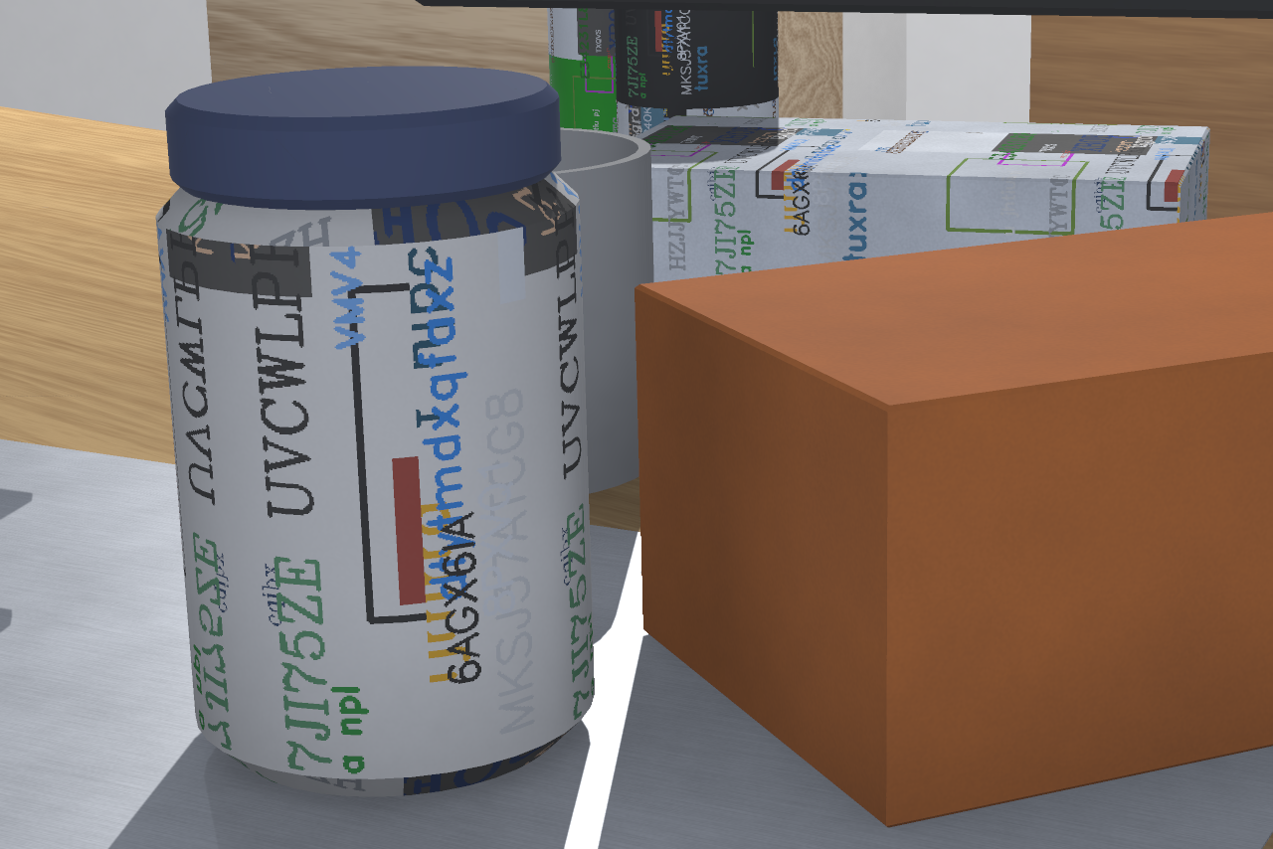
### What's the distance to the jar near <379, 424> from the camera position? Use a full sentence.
The photo places the jar near <379, 424> at a depth of 39.3 centimeters.

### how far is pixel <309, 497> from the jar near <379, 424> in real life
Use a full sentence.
The segment joining the jar near <379, 424> and pixel <309, 497> has a length of 1.7 centimeters.

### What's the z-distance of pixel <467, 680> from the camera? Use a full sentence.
Pixel <467, 680> appears at a camera distance of 40.9 centimeters.

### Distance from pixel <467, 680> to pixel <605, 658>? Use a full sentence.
The segment joining pixel <605, 658> and pixel <467, 680> has a length of 7.3 centimeters.

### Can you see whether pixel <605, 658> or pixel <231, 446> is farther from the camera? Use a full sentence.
Looking at pixel <605, 658> and pixel <231, 446>, the one further back is pixel <605, 658>.

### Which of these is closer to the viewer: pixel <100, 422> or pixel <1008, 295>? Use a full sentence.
Weighing pixel <100, 422> against pixel <1008, 295> for camera distance, the nearer is pixel <1008, 295>.

